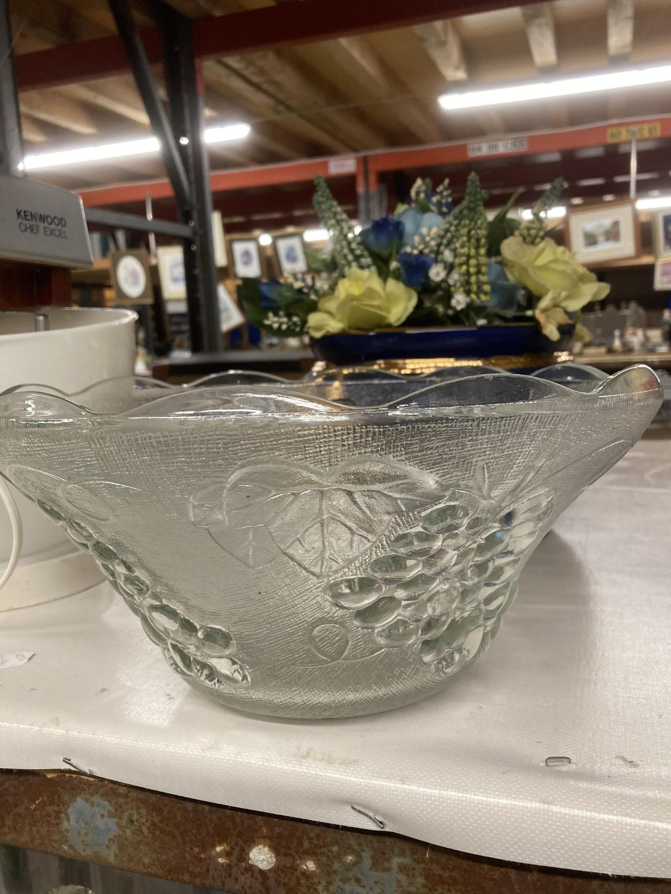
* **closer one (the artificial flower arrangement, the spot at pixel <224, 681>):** the spot at pixel <224, 681>
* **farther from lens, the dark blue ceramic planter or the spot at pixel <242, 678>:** the dark blue ceramic planter
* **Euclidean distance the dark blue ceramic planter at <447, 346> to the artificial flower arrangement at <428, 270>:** 93mm
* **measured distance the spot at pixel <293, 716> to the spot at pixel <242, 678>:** 41mm
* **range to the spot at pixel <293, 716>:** 700mm
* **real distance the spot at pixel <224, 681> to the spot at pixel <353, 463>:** 171mm
